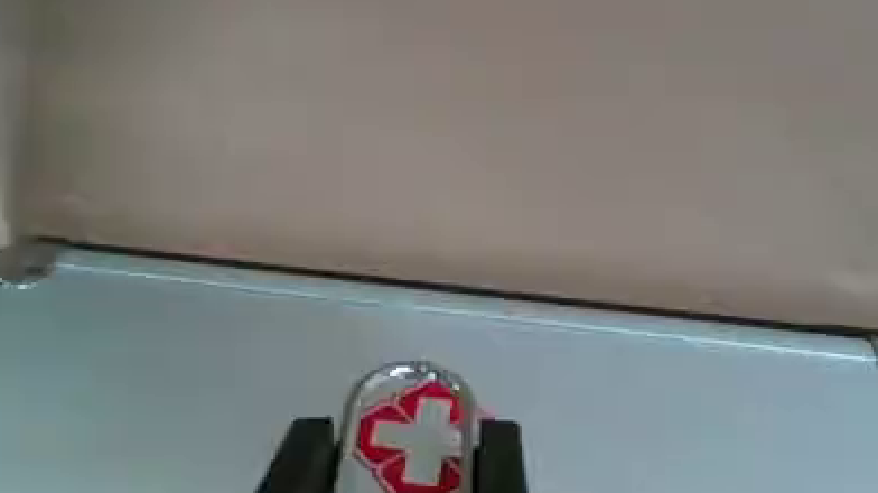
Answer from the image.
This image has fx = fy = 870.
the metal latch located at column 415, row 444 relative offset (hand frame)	right by 0.0 inches / up by 0.0 inches / forward by 0.3 inches
